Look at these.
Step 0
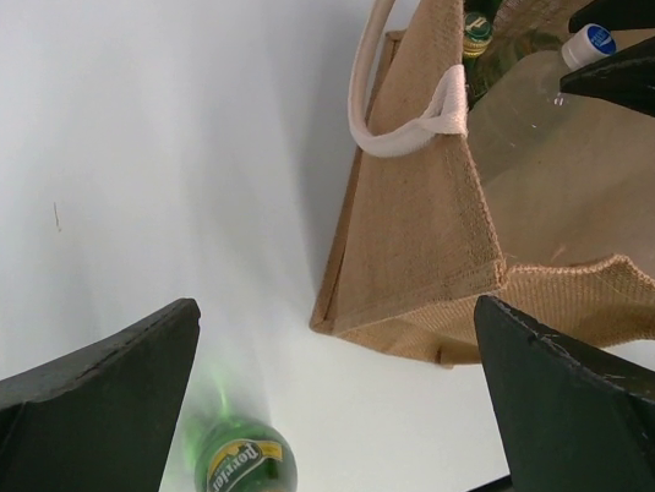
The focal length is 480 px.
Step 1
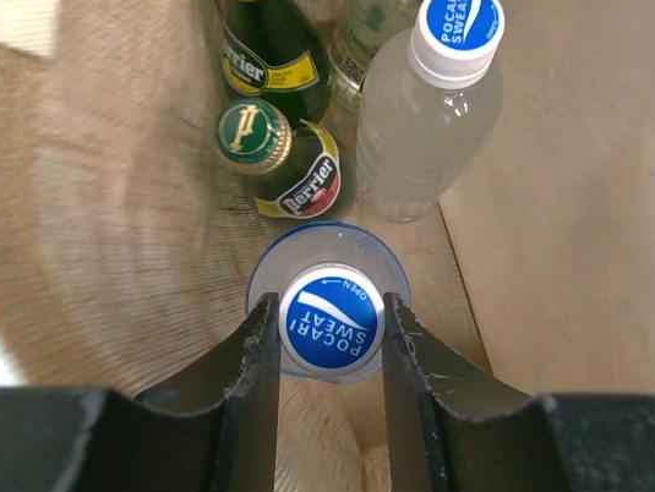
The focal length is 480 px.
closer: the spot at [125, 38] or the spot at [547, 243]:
The spot at [125, 38].
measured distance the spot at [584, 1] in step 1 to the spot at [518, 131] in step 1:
3.2 inches.
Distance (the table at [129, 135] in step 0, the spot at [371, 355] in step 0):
11.6 inches.
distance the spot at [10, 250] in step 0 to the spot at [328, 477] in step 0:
12.6 inches.
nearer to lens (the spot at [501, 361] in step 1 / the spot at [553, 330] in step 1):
The spot at [553, 330] in step 1.
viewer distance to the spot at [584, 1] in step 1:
8.3 inches.
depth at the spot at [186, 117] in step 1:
8.3 inches.
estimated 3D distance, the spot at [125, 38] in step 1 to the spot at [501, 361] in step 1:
11.8 inches.
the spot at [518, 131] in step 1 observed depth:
11.0 inches.
